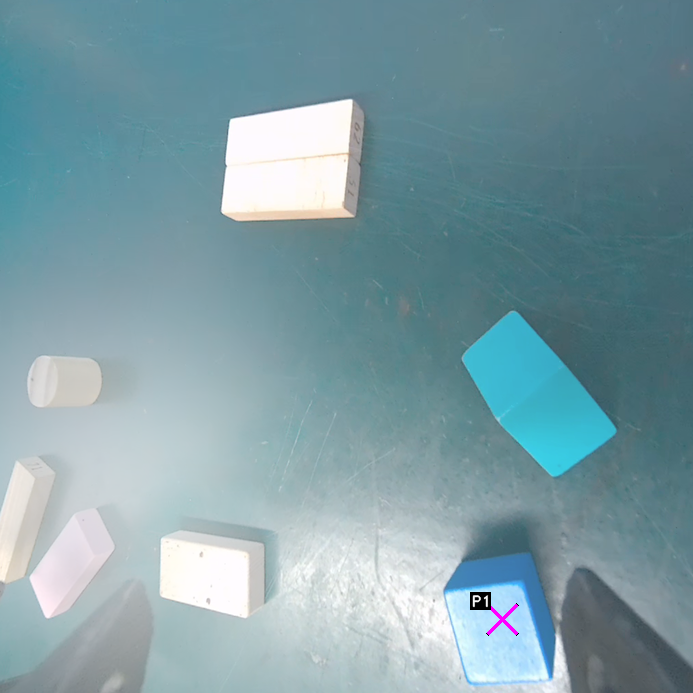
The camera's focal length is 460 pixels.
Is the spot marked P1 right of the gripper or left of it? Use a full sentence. To reach the spot marked P1, the hand has to go right.
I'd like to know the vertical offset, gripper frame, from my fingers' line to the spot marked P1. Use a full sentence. Viewed through the wrist-mounted camera, the spot marked P1 is displaced vertically from the gripper's boresight by 6.5 centimetres down.
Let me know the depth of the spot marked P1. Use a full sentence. The z-distance from the camera to the spot marked P1 is 16.0 centimetres.
